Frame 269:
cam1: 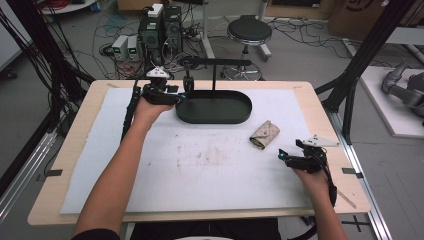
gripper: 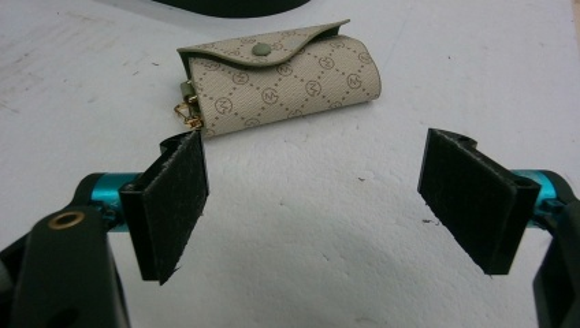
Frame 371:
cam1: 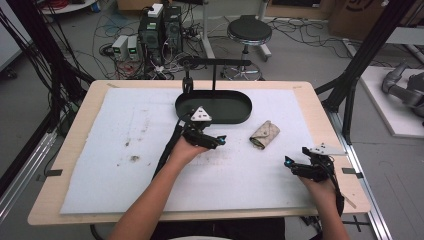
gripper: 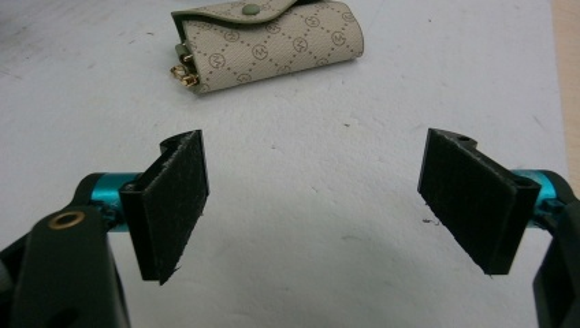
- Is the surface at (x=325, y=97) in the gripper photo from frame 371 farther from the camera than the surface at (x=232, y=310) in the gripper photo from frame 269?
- yes
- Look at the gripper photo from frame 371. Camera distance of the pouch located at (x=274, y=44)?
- about 16.7 centimetres
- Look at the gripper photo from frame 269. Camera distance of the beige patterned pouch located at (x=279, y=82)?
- about 15.6 centimetres
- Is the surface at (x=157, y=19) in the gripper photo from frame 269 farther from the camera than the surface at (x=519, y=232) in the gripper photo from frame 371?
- yes
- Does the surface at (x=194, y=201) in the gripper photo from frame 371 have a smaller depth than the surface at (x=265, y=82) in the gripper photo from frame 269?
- yes
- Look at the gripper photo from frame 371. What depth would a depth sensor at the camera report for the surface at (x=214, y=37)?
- about 16.4 centimetres
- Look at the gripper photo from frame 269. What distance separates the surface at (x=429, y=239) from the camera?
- about 12.7 centimetres
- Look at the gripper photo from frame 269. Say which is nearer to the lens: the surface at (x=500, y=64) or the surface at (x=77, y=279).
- the surface at (x=77, y=279)
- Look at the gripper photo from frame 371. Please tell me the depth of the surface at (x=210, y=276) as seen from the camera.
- about 11.1 centimetres
